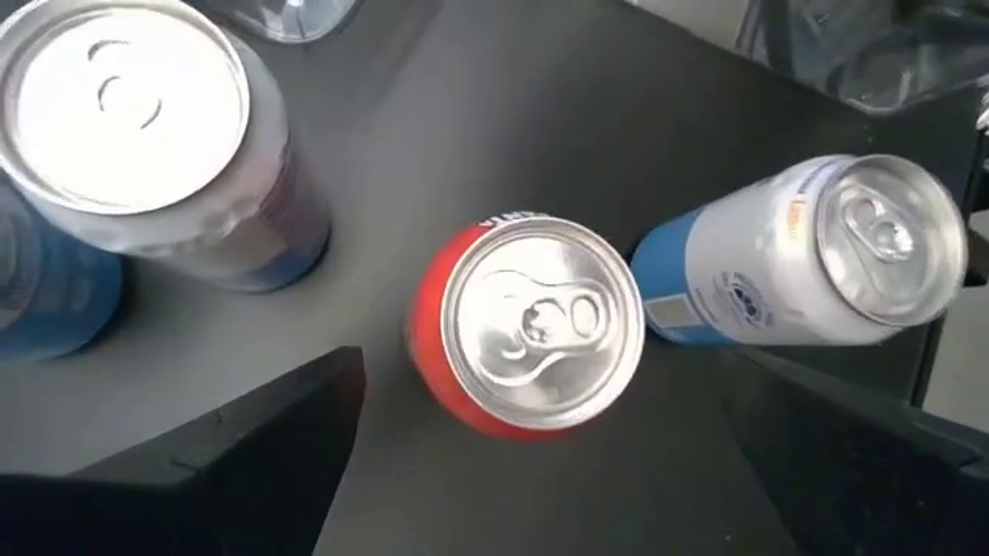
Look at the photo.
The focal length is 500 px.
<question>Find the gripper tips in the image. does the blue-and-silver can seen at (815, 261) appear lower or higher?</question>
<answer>Higher.</answer>
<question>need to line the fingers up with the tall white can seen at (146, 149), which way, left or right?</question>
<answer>Left.</answer>
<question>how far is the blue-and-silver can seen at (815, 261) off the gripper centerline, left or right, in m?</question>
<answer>Right by 0.085 metres.</answer>
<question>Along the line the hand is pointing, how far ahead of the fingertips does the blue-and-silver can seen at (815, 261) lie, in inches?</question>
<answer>1.8 inches.</answer>
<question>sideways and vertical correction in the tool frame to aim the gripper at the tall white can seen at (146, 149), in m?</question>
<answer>Left by 0.087 metres and up by 0.046 metres.</answer>
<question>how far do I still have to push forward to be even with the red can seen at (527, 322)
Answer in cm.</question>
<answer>1.4 centimetres.</answer>
